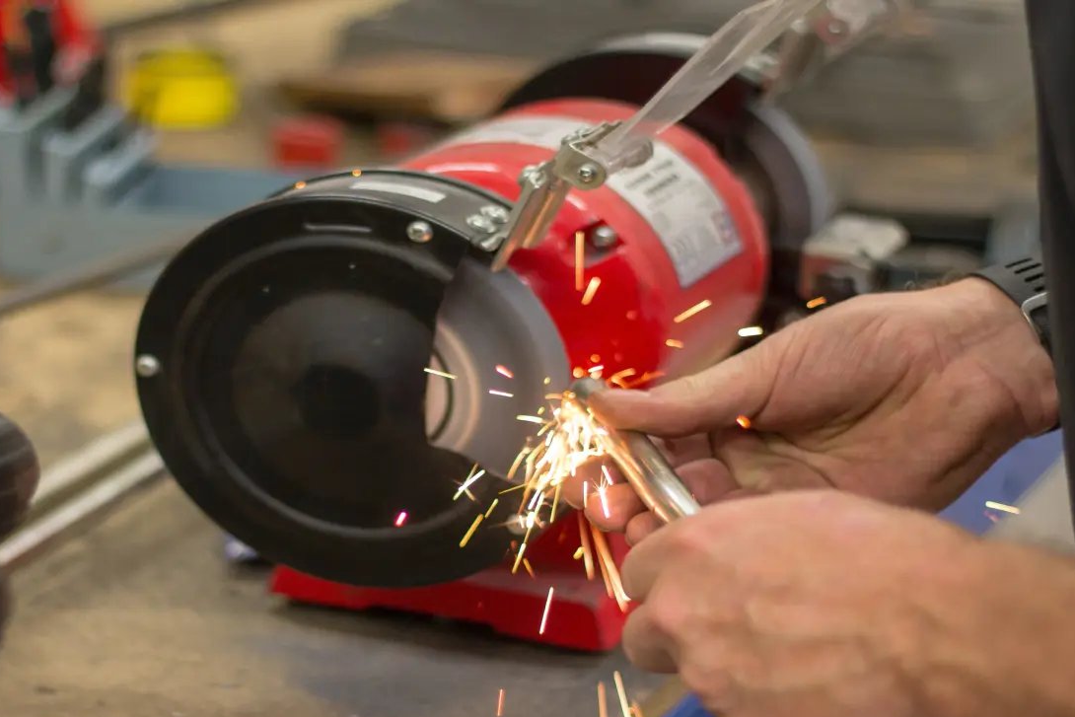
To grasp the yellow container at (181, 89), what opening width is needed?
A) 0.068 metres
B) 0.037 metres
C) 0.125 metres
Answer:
A
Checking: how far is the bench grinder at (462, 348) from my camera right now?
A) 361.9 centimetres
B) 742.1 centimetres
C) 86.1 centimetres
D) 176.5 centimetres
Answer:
C
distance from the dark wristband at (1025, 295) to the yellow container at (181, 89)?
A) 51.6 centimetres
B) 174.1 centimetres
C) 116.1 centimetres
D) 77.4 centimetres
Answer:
C
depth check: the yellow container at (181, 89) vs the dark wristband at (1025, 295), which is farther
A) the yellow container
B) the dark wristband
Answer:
A
